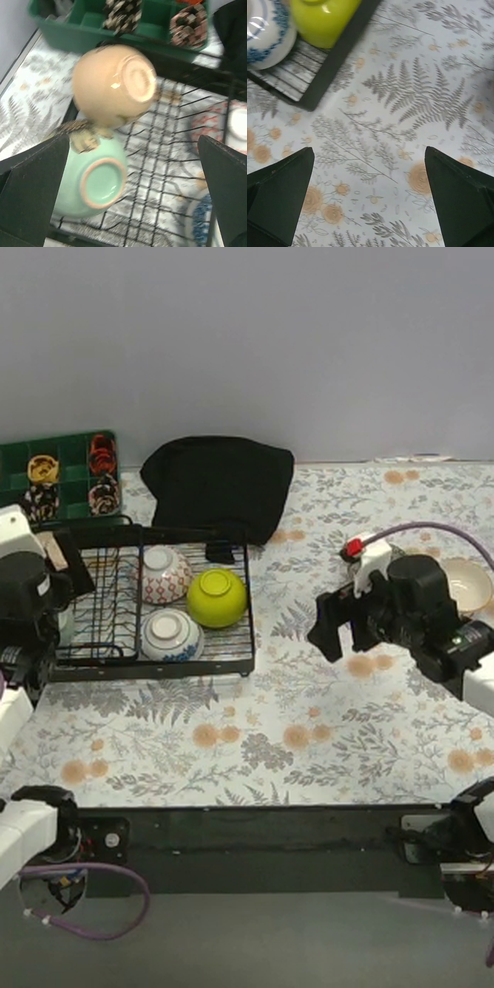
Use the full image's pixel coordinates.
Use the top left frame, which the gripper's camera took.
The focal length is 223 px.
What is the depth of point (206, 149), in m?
0.135
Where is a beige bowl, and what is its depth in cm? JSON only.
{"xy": [113, 86], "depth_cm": 25.3}
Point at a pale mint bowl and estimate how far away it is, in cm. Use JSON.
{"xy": [91, 178], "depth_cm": 21.8}
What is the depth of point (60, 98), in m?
0.389
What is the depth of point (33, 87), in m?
0.394
